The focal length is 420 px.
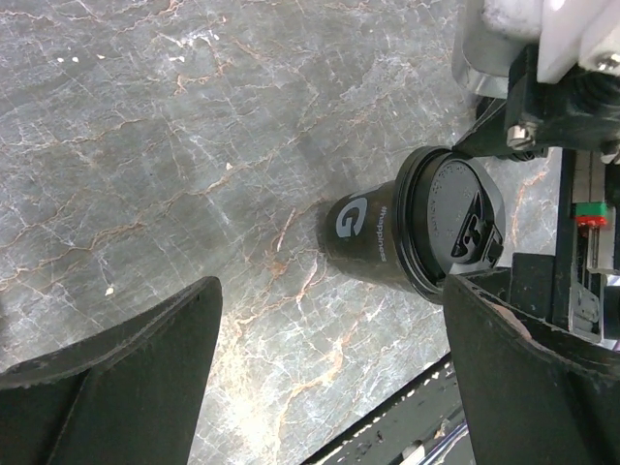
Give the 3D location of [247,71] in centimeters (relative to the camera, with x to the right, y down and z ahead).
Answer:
(-4.4, -11.5, 30.1)

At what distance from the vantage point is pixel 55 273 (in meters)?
0.231

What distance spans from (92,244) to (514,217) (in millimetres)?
416

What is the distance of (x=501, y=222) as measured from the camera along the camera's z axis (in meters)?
0.259

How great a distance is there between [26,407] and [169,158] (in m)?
0.227

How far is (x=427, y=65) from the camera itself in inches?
15.88

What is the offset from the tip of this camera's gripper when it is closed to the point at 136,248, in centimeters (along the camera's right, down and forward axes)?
(-10.9, -1.0, 10.4)

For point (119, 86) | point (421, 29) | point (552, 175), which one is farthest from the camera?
point (552, 175)

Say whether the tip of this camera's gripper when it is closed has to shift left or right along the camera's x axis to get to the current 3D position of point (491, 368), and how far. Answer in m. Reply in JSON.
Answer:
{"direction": "right", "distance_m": 0.037}

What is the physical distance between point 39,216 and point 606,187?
0.835 feet

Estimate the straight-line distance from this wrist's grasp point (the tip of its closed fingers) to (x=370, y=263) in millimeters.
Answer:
117

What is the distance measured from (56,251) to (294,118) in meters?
0.179

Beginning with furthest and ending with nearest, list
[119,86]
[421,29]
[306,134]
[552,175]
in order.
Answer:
[552,175]
[421,29]
[306,134]
[119,86]

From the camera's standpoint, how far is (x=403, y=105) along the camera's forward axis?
1.250ft

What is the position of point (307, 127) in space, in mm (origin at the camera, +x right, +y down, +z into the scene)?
(-1, -81, 324)

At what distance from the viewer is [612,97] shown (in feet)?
0.239

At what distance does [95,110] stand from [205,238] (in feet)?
0.318

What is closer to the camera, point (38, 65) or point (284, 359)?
point (38, 65)

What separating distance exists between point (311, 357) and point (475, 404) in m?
0.205

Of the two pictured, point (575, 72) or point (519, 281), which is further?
point (519, 281)

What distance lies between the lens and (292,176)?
31.2 cm

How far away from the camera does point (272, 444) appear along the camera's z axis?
0.937 ft

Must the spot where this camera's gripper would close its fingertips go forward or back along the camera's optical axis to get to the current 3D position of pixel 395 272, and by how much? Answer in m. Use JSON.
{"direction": "forward", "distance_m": 0.091}

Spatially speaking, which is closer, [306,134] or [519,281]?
[519,281]

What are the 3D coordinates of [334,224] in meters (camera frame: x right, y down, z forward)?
(0.018, -0.006, 0.297)

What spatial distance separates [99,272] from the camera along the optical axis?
242 mm

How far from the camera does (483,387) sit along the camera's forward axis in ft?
0.347
